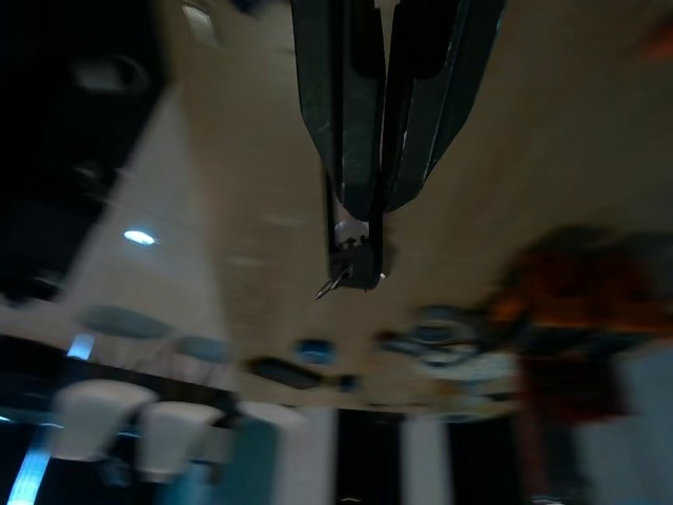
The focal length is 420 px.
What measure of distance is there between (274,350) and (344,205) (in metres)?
0.745

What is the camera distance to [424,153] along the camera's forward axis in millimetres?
78

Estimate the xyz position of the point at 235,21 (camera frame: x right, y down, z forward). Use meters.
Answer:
(-0.058, -0.138, 0.238)

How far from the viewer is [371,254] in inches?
4.66

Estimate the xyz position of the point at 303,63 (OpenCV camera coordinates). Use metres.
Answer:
(-0.005, -0.032, 0.068)

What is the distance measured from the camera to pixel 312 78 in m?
0.069

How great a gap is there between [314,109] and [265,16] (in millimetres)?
197

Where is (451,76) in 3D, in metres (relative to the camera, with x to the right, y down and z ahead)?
(0.019, -0.030, 0.067)

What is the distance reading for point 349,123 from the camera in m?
0.074

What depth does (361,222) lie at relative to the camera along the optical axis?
10.8 cm

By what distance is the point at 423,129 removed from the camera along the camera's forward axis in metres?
0.074

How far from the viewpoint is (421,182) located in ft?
0.277

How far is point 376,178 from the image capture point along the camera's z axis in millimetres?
86

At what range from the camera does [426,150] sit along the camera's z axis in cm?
7.8

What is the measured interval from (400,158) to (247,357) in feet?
2.662

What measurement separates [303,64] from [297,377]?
0.928 m

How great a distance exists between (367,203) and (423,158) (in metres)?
0.017
